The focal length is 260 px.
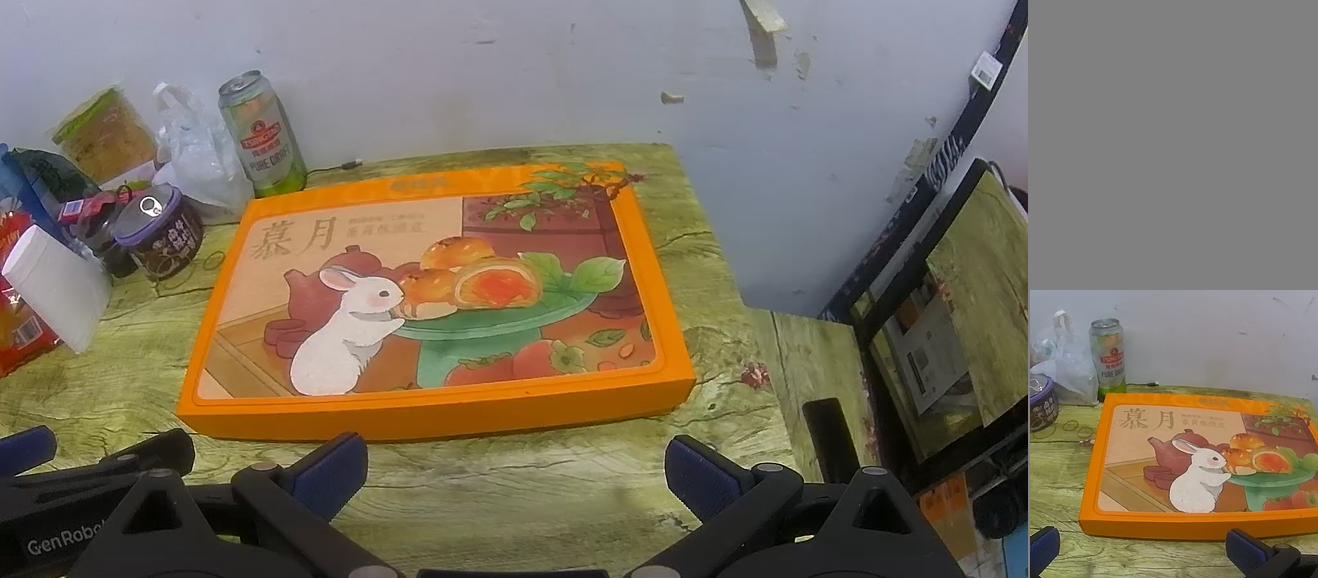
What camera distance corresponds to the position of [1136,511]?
29.6 centimetres

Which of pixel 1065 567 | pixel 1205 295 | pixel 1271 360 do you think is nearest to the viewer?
pixel 1065 567

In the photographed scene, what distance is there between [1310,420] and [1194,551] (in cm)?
33.7

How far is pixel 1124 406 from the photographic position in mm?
435

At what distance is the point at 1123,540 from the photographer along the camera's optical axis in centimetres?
32.4

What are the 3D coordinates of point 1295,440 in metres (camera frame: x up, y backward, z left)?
(-0.005, -0.416, -0.210)

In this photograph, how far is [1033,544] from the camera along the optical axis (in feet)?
0.320

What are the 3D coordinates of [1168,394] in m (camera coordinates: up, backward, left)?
(0.071, -0.472, 0.009)

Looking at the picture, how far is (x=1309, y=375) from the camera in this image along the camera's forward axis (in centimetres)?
58.3

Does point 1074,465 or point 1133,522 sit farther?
point 1074,465

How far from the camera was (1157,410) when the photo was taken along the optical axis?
0.436 metres

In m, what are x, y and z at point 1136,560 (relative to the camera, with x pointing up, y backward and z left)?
(-0.162, -0.305, 0.046)

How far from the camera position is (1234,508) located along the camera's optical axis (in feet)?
1.015

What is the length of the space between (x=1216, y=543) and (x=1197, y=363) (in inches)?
15.28

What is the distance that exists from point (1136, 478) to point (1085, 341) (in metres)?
0.310

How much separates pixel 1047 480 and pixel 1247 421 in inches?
13.86

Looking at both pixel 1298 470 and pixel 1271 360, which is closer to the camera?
pixel 1298 470

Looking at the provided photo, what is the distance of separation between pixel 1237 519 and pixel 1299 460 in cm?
16.4

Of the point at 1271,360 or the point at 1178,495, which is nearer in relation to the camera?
the point at 1178,495

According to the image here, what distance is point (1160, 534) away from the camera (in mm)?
308

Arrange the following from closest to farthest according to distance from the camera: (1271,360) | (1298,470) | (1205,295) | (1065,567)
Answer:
(1065,567) → (1298,470) → (1205,295) → (1271,360)

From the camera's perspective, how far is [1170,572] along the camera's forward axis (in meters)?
0.296

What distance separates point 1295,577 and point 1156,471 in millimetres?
270
